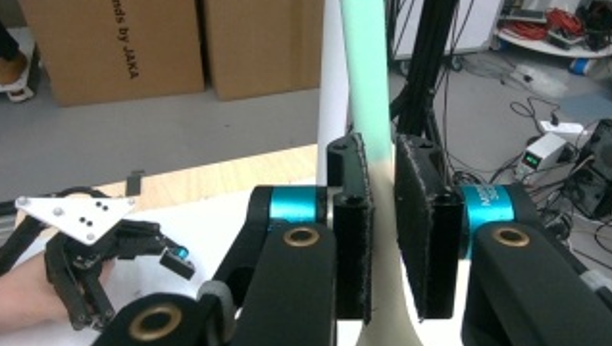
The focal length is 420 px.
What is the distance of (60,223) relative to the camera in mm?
376

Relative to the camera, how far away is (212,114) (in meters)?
1.856

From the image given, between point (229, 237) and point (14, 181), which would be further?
point (14, 181)

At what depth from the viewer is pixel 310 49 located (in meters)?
1.904

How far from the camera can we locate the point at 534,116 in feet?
6.640

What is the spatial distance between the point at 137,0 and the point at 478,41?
1.892m

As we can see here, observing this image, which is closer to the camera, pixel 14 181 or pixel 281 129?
pixel 14 181

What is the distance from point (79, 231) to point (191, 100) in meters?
1.633

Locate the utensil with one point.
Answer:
[366,118]

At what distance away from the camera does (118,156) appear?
1.622 metres

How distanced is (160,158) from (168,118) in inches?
10.69

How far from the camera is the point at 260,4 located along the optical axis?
1.691 m

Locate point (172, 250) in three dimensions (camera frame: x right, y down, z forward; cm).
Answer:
(-14.7, 8.6, 48.0)

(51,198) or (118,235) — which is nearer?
(51,198)

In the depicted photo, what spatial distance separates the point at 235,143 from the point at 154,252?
1.262 meters

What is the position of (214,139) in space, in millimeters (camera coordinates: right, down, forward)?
(-367, -138, 1727)

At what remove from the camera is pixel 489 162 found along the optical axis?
5.719ft

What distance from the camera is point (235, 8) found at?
1671 mm
